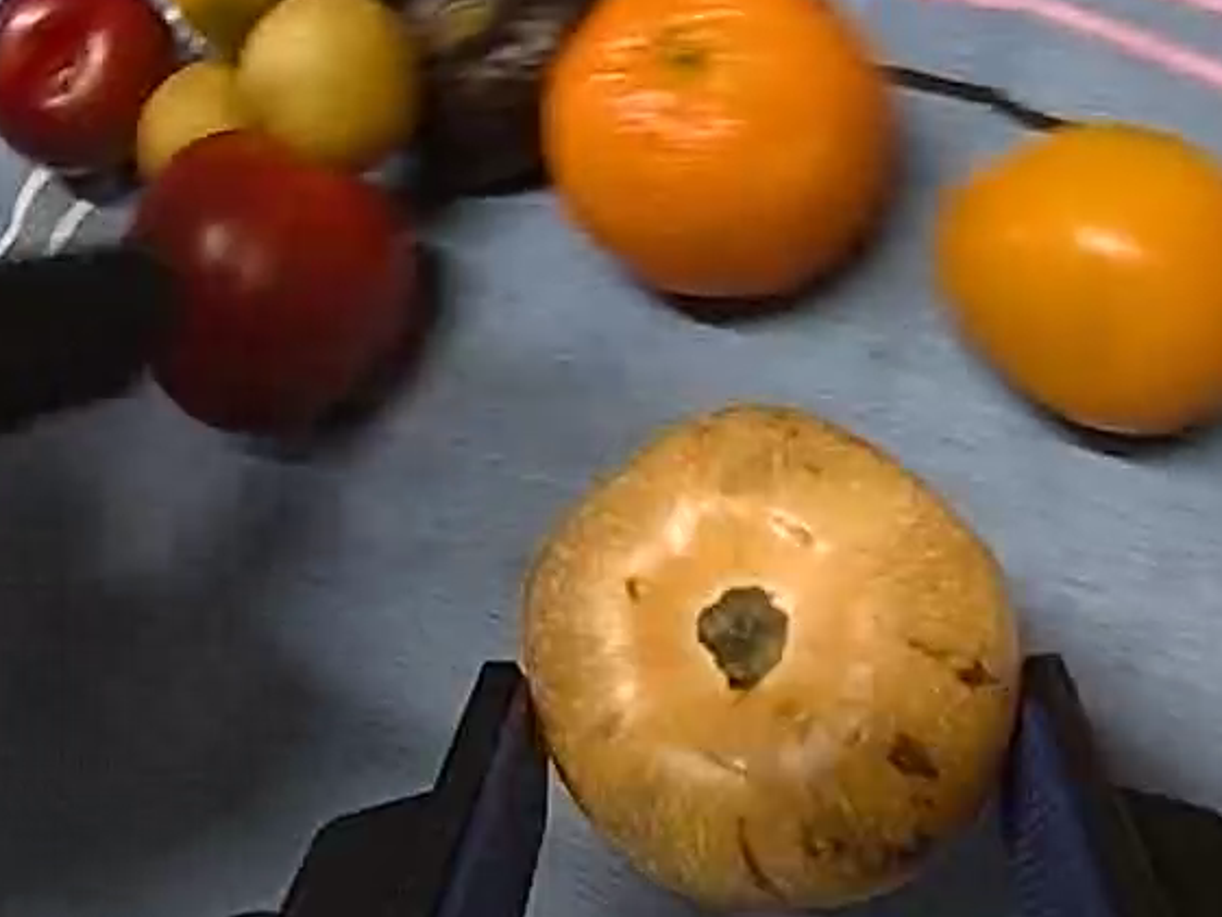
Pushing it toward the image centre, which direction does the red fruit @ 79,51 go: left or right?
right

If the tan round fruit @ 770,641 is dragged toward the red fruit @ 79,51, which side of the tan round fruit @ 770,641 trails, right or left?
right

